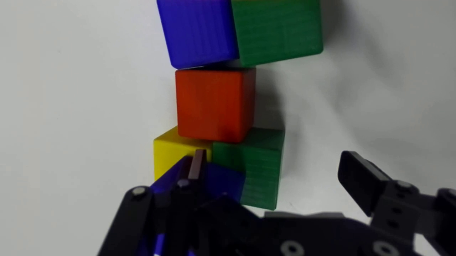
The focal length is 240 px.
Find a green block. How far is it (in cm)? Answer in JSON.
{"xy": [278, 24], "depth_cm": 14.5}
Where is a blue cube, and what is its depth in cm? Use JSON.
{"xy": [197, 20], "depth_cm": 15.8}
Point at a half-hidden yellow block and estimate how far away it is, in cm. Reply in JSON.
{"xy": [175, 147], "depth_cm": 19.1}
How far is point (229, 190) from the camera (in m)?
0.161
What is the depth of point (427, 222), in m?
0.105
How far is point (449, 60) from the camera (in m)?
0.167
